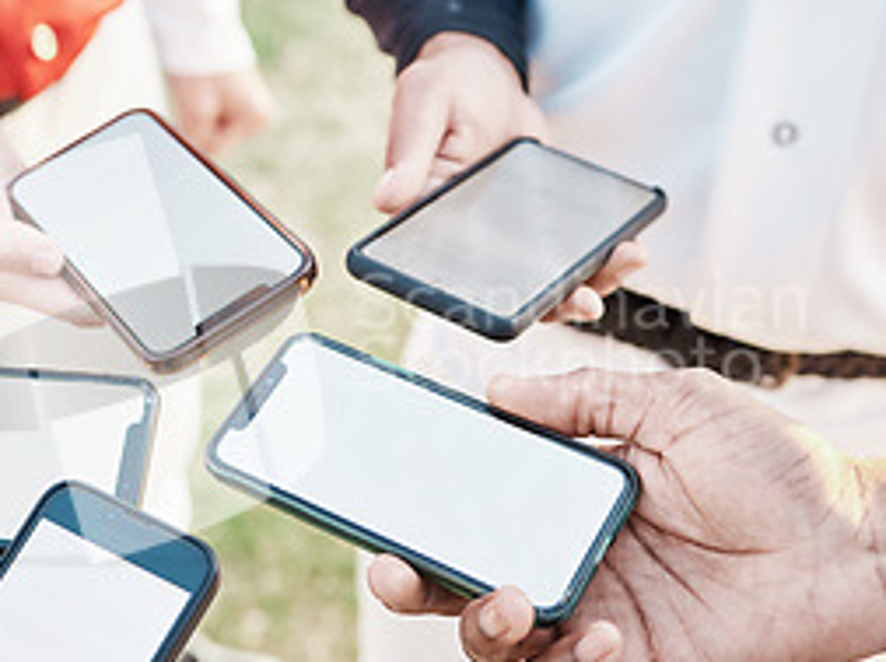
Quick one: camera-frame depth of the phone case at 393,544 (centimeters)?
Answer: 60.9
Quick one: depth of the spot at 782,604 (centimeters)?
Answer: 57.4
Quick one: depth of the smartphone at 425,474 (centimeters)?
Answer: 62.6
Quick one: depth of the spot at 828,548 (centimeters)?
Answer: 57.4
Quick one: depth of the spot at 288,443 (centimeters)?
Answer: 63.7
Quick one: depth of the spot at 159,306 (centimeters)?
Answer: 64.9
